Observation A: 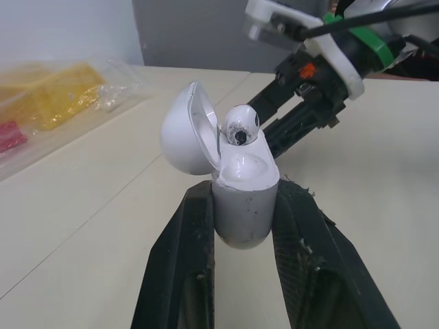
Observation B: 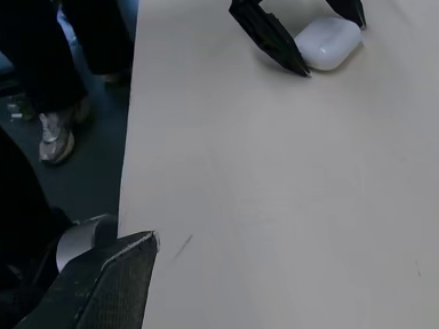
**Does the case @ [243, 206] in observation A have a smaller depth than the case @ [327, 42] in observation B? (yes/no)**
yes

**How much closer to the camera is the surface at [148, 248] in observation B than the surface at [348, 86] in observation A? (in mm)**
87

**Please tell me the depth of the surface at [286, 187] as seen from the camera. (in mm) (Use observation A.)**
83

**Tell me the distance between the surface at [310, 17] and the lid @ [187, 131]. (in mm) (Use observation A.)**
138

